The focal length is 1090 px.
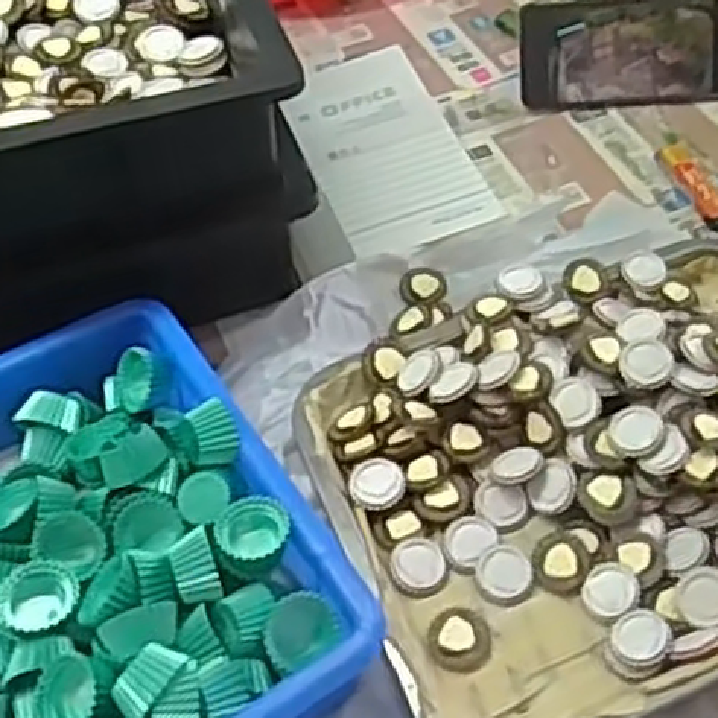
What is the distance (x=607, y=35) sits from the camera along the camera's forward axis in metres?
0.75

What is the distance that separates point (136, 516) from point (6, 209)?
165mm

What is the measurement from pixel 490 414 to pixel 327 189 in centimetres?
22.7

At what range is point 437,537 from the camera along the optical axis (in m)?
0.56

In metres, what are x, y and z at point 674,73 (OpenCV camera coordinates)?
(0.230, -0.208, 0.763)

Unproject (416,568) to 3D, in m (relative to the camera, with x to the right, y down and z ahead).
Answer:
(0.029, 0.101, 0.545)

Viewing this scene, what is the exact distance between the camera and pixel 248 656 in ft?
1.60

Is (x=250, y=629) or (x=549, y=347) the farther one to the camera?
(x=549, y=347)

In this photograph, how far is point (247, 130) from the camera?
0.58m

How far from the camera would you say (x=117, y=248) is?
2.034 feet

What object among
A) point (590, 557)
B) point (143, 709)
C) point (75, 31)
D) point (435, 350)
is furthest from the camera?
point (75, 31)

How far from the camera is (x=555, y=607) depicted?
1.741ft

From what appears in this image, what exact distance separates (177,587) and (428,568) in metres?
0.12

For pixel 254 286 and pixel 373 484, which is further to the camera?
pixel 254 286

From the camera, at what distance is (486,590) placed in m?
0.54

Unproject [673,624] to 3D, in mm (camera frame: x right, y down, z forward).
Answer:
(147, 123, 512)

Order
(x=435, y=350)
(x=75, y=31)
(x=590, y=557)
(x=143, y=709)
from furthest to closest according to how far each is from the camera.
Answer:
1. (x=75, y=31)
2. (x=435, y=350)
3. (x=590, y=557)
4. (x=143, y=709)

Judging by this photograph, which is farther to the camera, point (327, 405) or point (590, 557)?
point (327, 405)

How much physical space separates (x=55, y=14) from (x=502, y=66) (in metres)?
0.32

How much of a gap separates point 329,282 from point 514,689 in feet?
0.85

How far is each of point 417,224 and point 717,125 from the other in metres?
0.24

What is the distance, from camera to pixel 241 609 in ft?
1.62

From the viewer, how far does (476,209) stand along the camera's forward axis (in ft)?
2.29
